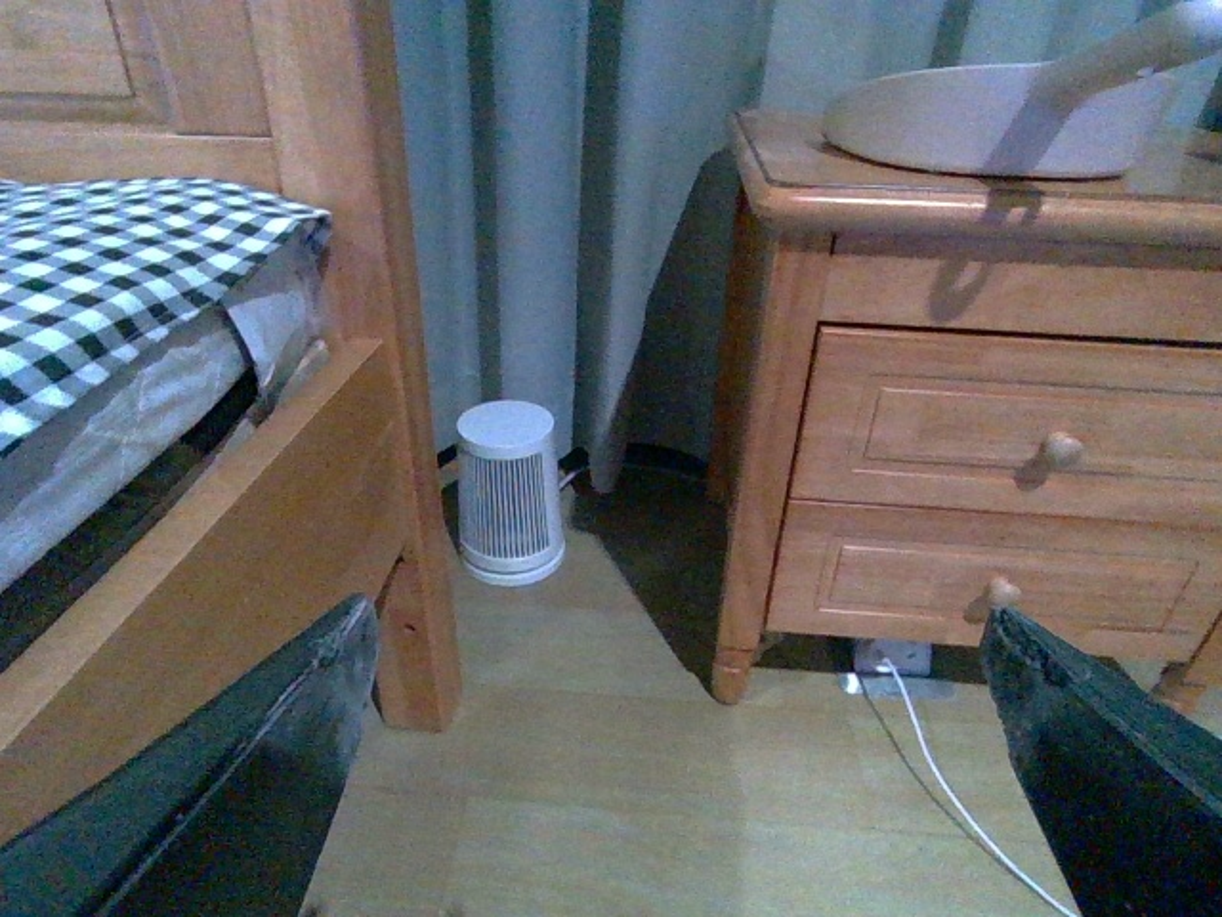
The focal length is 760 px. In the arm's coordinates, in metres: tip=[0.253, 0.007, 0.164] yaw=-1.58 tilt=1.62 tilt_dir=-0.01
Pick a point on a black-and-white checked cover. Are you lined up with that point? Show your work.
Black-and-white checked cover: pixel (107, 262)
Going straight down, the gripper lands: below the picture
Error right in the picture ≈ -0.210 m
Error up in the picture ≈ 0.227 m
Picture right, in the arm's axes = (cos(yaw), sin(yaw)) = (cos(-1.58), sin(-1.58)) = (-0.009, -1.000)
Picture up, in the arm's axes = (-sin(yaw), cos(yaw)) = (1.000, -0.009)
Move = error right × picture right + error up × picture up = -0.210 × (-0.009, -1.000) + 0.227 × (1.000, -0.009) = (0.229, 0.208) m
Goal = tip + move = (0.253, 0.007) + (0.229, 0.208) = (0.482, 0.215) m
Length of the move = √(0.229² + 0.208²) = 0.309 m
Lined up (within 0.02 m)? 0.309 ≥ 0.02, so no
